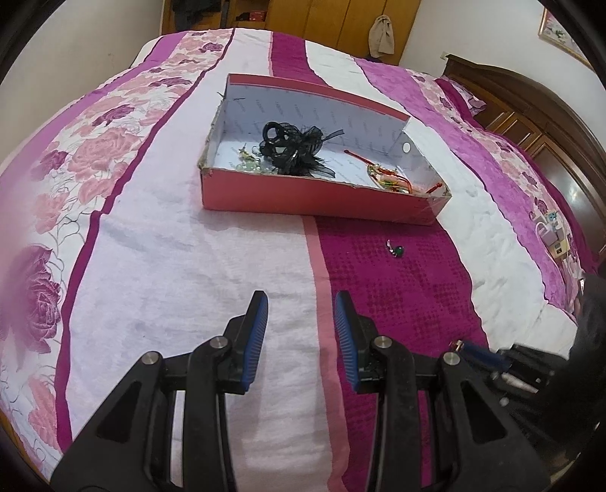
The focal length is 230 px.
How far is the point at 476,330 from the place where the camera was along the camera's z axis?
177mm

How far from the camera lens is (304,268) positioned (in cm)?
18.4

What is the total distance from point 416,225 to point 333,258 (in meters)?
0.130

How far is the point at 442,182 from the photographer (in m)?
0.251

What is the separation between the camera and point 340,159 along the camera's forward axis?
0.992 feet

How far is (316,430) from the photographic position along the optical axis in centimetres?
11.4

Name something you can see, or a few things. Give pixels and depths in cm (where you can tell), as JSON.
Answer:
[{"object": "dark wooden headboard", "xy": [530, 113]}, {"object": "black hair bow", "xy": [295, 148], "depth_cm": 22.9}, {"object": "red box", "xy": [318, 200], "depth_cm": 20.3}]

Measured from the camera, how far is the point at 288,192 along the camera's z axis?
0.627 feet

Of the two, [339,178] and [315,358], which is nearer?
[315,358]

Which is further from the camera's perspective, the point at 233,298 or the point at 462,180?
the point at 462,180

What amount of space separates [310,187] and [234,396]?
0.165m

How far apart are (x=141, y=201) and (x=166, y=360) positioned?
0.175 metres

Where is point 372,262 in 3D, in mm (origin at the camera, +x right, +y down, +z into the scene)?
(66, 19, 202)

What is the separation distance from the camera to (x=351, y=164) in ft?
0.983

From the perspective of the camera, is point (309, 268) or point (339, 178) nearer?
point (309, 268)

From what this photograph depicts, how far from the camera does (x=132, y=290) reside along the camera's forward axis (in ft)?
0.442

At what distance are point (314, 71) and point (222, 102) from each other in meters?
0.749

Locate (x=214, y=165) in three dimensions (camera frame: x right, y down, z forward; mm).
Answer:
(-93, -84, 237)
